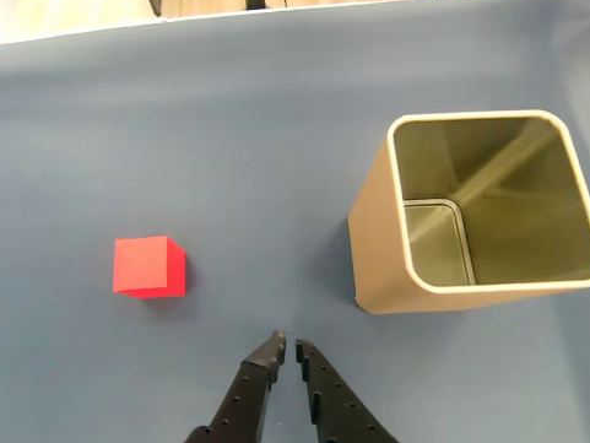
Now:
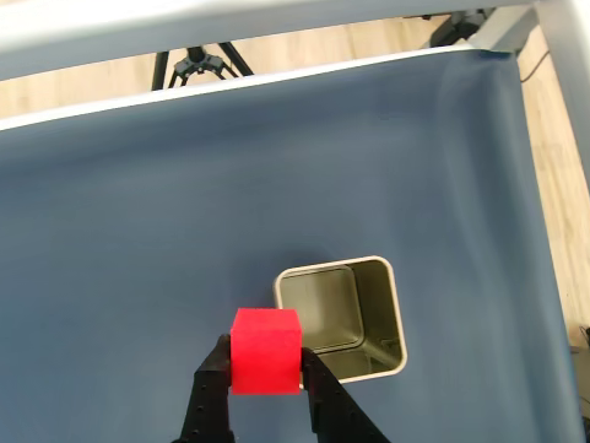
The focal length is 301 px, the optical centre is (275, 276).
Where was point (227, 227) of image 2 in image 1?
[298, 197]
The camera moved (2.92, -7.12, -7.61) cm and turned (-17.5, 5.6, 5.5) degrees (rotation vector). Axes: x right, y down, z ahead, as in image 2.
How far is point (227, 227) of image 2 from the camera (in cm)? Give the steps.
Same point in image 1: (298, 197)
Lens distortion: small
Corrected for the turn = (298, 197) rotated by (17.5, -5.6, -5.5) degrees = (256, 86)
Shift in y = 86 - 227 = -141 px
Pixels from centre = 86 - 276 = -190 px
Depth = (focal length × move down - pixels from centre × move ahead) / shift = (301 × (-7.12) - (-190) × (-7.61)) / (-141) = (-2143.12 - 1445.9) / (-141) = -3589.02 / (-141) = 25.5 cm
